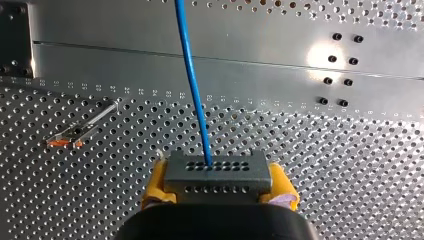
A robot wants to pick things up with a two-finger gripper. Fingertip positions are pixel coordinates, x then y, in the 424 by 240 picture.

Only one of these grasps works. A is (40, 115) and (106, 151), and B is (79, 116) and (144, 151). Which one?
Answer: A

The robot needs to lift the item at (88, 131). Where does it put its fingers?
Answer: [[68, 109], [79, 158]]

